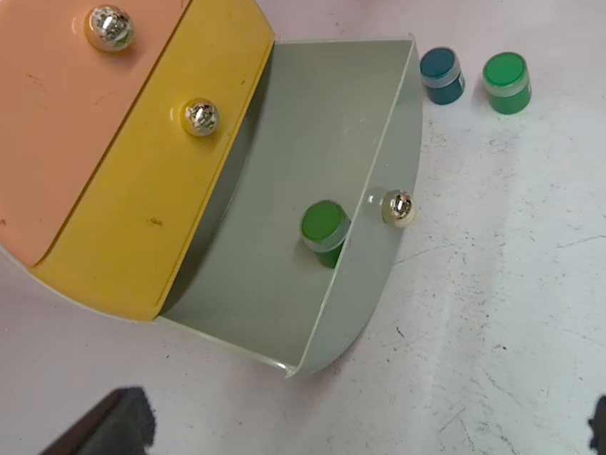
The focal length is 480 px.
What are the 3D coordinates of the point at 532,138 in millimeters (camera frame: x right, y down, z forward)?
(172, -62, 336)

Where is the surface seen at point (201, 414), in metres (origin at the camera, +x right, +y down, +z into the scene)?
(-0.068, 0.121, 0.384)

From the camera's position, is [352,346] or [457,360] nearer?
[457,360]

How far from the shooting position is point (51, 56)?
0.798 feet

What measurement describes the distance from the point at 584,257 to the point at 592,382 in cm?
6.9

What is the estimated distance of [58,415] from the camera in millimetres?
453

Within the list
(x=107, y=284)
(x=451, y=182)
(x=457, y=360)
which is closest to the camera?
(x=107, y=284)

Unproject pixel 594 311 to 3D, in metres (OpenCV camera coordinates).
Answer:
(0.174, 0.046, 0.275)

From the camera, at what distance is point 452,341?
0.312 m

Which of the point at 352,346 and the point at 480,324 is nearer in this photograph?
the point at 480,324

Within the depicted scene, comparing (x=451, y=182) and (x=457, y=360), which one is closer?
(x=457, y=360)

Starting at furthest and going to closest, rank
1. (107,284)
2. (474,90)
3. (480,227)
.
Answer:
(474,90) → (480,227) → (107,284)

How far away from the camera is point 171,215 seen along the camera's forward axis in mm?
311

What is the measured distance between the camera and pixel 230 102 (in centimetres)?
34.3

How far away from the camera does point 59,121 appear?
9.85 inches

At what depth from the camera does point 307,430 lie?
33.9 cm

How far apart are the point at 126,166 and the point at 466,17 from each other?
32.0cm

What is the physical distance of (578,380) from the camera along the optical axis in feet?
0.879

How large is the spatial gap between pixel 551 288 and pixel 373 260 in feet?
0.369

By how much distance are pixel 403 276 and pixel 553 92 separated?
17.7cm

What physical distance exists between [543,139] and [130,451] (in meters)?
0.324

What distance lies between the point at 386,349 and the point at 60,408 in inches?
11.30

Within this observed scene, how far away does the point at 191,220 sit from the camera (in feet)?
1.067
